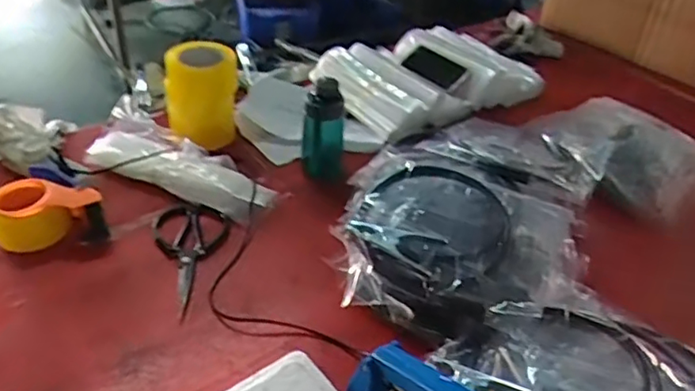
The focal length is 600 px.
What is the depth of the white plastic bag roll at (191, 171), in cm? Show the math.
Endpoints: (99, 137), (272, 205)
Actual size ≈ 31.4 cm
Size in pixels = √((272 − 99)² + (205 − 137)²) = 186 px
Distance = focal length × actual size / size in pixels = 600 × 31.4 / 186 = 101.3 cm
